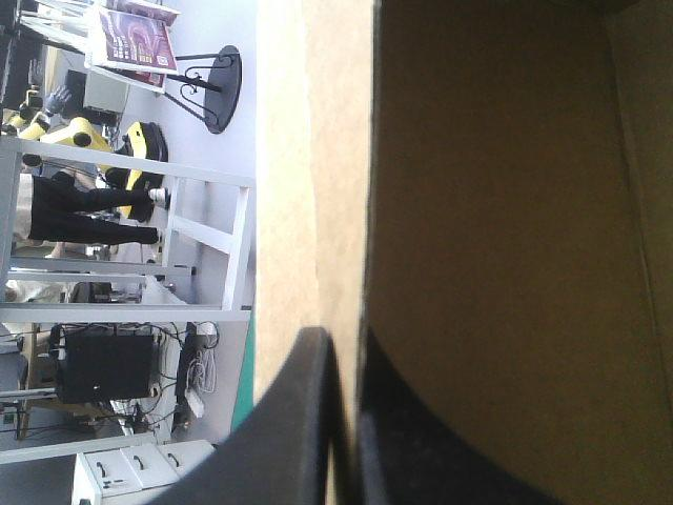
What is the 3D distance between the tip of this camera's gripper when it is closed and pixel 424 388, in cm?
6.5

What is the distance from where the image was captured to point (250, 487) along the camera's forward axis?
6.2cm

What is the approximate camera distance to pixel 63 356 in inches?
95.39

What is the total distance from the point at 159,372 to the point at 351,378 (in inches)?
114.01

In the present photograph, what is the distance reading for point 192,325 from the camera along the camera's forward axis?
8.924ft

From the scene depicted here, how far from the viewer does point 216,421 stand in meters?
2.467

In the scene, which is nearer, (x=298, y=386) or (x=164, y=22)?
(x=298, y=386)

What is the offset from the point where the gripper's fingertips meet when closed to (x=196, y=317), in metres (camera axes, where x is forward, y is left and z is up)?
(1.836, 0.514, -0.309)

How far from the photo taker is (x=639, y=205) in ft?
0.763

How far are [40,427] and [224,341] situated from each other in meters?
1.482

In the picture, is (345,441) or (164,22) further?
(164,22)

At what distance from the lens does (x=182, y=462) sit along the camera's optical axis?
7.096 feet

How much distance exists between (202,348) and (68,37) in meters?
2.049

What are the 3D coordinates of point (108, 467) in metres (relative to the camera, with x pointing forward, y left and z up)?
(2.048, 0.872, -0.941)

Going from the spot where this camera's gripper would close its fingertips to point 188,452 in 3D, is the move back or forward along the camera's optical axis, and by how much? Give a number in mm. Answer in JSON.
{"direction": "forward", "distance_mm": 2133}

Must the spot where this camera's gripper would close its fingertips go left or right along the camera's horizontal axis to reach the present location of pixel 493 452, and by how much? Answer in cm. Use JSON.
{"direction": "right", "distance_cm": 5.4}

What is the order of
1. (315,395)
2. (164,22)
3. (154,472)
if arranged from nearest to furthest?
(315,395), (154,472), (164,22)

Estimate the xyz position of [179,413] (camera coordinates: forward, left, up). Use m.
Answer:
(2.727, 0.798, -0.977)

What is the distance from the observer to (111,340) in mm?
2545

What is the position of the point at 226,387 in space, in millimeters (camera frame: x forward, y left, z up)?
(2411, 490, -745)

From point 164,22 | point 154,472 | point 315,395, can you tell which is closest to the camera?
point 315,395

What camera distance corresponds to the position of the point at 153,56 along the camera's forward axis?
299.7 centimetres

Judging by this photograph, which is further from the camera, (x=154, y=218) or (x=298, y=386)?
(x=154, y=218)

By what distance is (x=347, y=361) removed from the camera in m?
0.096

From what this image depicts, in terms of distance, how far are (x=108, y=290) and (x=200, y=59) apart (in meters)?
1.539

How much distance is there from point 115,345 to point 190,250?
0.680 m

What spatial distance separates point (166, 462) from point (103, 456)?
25.5cm
